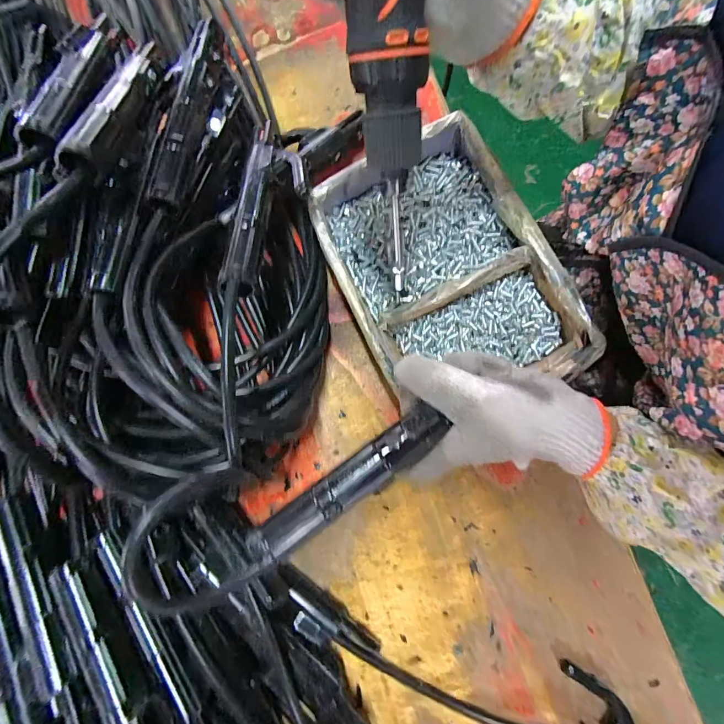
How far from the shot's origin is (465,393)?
9.79 inches

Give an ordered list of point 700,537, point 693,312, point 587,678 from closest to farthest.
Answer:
point 693,312, point 700,537, point 587,678

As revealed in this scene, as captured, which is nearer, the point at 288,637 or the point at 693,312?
the point at 693,312

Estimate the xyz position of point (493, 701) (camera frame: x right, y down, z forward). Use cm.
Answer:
(11.4, 29.2, 33.5)

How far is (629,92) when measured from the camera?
0.240 m

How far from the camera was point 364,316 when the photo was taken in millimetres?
326

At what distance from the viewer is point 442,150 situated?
37.1 cm

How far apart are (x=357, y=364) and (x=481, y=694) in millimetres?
311

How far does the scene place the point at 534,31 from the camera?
7.62 inches

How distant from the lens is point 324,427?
38.6cm

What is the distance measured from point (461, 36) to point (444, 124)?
152 mm

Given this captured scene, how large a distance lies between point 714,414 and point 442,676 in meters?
0.313

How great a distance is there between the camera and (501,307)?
0.345 m

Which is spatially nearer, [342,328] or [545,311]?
[545,311]

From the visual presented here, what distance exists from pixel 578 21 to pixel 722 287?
6.11 inches

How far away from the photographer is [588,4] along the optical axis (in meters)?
0.185

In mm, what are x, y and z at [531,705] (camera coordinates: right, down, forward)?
(146, 293, 331)

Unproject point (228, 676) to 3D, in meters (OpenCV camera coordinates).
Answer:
(-0.106, 0.250, 0.316)

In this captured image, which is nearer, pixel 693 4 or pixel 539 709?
pixel 693 4

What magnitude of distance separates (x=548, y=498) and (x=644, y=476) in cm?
13.0

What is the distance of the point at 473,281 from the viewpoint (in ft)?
1.078

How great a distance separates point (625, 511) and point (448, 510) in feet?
0.491

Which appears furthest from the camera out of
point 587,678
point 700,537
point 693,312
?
point 587,678
